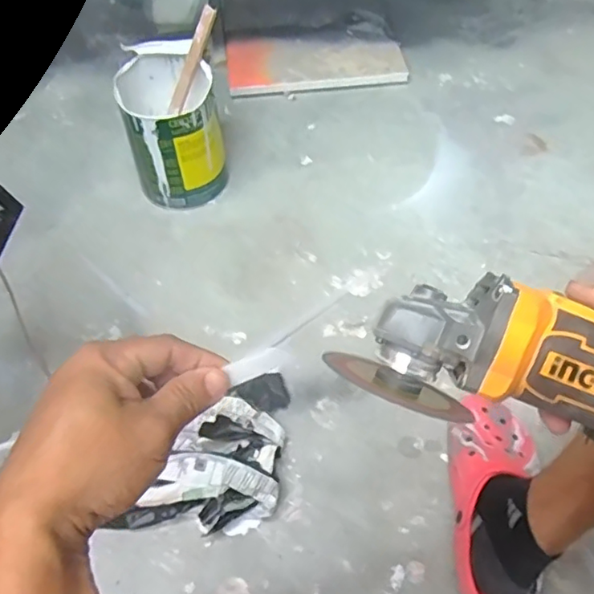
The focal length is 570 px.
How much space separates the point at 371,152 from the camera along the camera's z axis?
1.112 m

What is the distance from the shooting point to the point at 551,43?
136.1 centimetres

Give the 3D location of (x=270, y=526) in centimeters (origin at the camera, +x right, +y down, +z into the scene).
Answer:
(-3.3, 29.0, 71.3)

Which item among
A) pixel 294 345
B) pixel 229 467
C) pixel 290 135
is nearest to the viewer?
pixel 229 467

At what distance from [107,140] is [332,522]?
2.774 ft

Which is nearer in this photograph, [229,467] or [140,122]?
[229,467]

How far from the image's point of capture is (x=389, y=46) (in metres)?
1.296

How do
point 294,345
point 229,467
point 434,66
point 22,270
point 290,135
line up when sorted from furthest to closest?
point 434,66 > point 290,135 > point 22,270 > point 294,345 > point 229,467

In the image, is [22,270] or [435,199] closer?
[22,270]

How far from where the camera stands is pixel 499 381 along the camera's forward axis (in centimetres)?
31.6

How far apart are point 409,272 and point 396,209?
5.85 inches

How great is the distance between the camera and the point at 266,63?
4.094 feet

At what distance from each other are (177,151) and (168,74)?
16.3cm

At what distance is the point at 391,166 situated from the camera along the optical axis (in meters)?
1.094

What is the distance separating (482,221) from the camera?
1.012 meters

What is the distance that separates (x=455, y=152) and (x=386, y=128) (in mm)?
146

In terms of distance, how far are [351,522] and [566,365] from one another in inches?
18.65

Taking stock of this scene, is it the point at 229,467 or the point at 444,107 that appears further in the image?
the point at 444,107

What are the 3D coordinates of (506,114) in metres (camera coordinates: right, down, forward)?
(0.439, -0.382, 1.181)

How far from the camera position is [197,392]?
0.303 meters

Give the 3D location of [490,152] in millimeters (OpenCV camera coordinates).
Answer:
(382, -287, 1118)

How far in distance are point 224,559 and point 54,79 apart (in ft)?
3.737

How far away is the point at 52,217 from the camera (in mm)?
1004
